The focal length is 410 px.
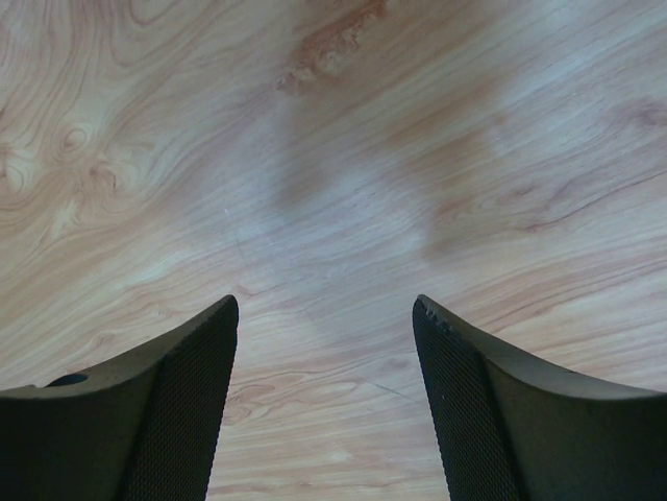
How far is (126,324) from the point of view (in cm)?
22.6

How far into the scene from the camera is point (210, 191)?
15.7cm

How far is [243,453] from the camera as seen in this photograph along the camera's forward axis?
303 millimetres

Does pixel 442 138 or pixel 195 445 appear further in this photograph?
pixel 442 138

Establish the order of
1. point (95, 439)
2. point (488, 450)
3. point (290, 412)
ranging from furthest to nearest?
point (290, 412)
point (488, 450)
point (95, 439)

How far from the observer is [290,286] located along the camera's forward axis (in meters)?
0.181

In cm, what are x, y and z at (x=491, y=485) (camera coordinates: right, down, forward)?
(3.3, 4.8, 8.0)

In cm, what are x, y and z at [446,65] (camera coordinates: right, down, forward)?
(3.3, -5.2, 11.3)

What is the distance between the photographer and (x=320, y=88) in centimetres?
12.4

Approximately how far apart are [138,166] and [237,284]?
0.066 metres

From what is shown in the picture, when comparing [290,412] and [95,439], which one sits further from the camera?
[290,412]

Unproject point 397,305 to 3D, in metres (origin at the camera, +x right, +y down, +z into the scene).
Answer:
(0.030, 0.025, 0.175)

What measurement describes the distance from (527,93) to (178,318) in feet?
0.613

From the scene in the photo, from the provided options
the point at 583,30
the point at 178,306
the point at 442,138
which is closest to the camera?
the point at 583,30

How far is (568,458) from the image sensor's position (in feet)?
0.187

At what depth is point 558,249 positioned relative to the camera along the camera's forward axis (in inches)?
5.63

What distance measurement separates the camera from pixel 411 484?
11.07 inches

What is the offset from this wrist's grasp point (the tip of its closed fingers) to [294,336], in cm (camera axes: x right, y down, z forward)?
(-1.6, 2.4, 5.4)

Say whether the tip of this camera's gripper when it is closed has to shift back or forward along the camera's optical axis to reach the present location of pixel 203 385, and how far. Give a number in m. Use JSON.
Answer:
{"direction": "back", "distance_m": 0.043}

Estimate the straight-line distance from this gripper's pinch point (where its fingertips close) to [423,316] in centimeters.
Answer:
3.6

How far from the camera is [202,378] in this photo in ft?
0.346

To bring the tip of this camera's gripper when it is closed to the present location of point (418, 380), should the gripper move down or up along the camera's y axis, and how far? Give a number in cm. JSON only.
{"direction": "down", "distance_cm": 4.7}

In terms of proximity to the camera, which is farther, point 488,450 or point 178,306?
point 178,306

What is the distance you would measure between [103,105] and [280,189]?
2.72 inches

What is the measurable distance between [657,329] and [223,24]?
19.1 centimetres

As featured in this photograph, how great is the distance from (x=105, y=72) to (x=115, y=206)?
58 mm

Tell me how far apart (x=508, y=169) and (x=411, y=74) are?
1.71 inches
